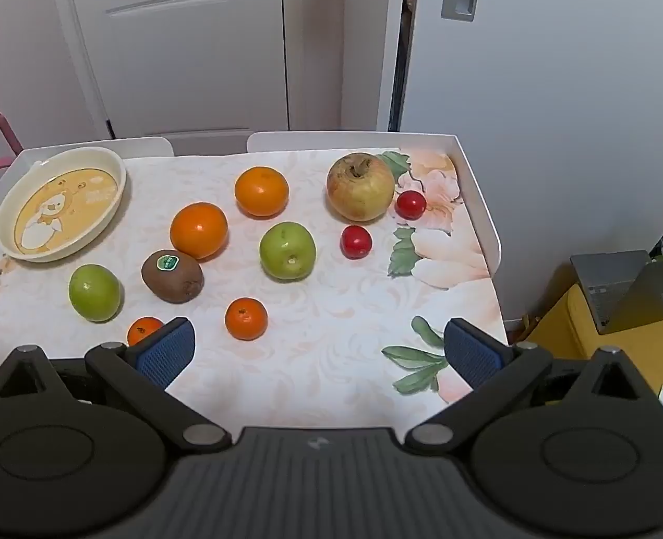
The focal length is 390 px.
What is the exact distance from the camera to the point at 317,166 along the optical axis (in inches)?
18.84

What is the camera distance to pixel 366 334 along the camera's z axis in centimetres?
34.8

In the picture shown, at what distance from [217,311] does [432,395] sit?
0.208 m

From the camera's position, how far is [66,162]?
451 millimetres

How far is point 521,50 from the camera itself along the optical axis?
438 millimetres

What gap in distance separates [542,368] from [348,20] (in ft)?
3.493

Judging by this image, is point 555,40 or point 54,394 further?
point 555,40

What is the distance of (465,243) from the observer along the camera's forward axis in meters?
0.412

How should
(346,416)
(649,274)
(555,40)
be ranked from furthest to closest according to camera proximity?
(649,274), (555,40), (346,416)

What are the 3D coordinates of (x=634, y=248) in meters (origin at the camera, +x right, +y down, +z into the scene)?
(0.855, -0.034, 0.853)

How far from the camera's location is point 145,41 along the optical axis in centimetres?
108.0

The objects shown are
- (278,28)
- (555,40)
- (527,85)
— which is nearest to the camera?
(555,40)

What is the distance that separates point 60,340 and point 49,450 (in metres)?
0.360

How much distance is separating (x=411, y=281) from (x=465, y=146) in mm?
321

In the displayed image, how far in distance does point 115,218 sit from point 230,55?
101.0 centimetres

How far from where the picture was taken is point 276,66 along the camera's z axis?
1.216m

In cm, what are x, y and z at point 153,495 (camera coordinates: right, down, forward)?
(-2.5, 3.3, 4.4)

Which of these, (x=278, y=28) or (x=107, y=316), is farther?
(x=278, y=28)

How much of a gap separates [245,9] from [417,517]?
4.415 ft

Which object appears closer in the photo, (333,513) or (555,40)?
(333,513)

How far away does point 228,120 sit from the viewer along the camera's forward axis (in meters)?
1.395

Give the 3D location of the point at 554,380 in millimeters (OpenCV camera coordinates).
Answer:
(53, 28, 80)

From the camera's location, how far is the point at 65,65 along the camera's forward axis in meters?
1.032
